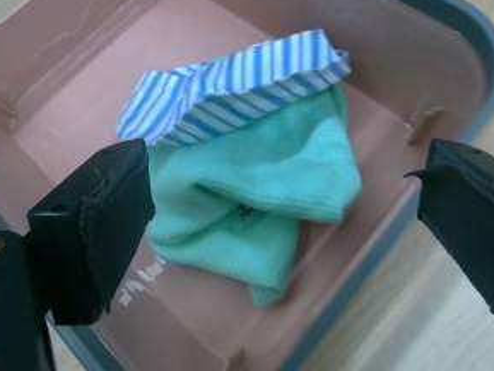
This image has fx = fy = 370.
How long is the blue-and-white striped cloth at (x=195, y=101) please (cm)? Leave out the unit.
13
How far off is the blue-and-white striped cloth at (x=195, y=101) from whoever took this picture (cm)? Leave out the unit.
18
